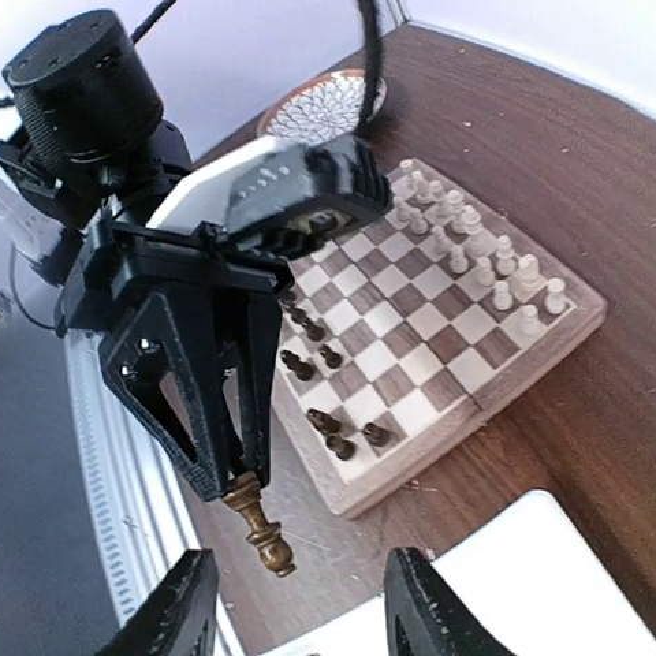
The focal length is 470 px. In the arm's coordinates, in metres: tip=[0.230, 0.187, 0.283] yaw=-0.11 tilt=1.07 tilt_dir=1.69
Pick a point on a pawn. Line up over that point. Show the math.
Pawn: at (503, 299)
Where the gripper would land: (442, 588)
Gap right in the picture ≈ 0.090 m
Gap up in the picture ≈ 0.216 m
Picture right, in the arm's axes = (cos(yaw), sin(yaw)) = (cos(-0.11), sin(-0.11)) = (0.994, -0.110)
Picture up, in the arm's axes = (-sin(yaw), cos(yaw)) = (0.110, 0.994)
Move = gap right * picture right + gap up * picture up = 0.090 * (0.994, -0.110) + 0.216 * (0.110, 0.994) = (0.113, 0.205) m
New position = tip + move = (0.230, 0.187) + (0.113, 0.205) = (0.343, 0.392) m
Length of the move = sqrt(0.113^2 + 0.205^2) = 0.234 m
Lined up before moving (within 0.02 m)? 0.234 >= 0.02, so no
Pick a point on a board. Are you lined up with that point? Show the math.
Board: at (438, 361)
Where the gripper would land: (442, 588)
Gap right in the picture ≈ 0.022 m
Gap up in the picture ≈ 0.180 m
Picture right, in the arm's axes = (cos(yaw), sin(yaw)) = (cos(-0.11), sin(-0.11)) = (0.994, -0.110)
Picture up, in the arm's axes = (-sin(yaw), cos(yaw)) = (0.110, 0.994)
Move = gap right * picture right + gap up * picture up = 0.022 * (0.994, -0.110) + 0.180 * (0.110, 0.994) = (0.042, 0.176) m
New position = tip + move = (0.230, 0.187) + (0.042, 0.176) = (0.272, 0.363) m
Length of the move = sqrt(0.042^2 + 0.176^2) = 0.181 m
Lined up (within 0.02 m)? 0.181 >= 0.02, so no
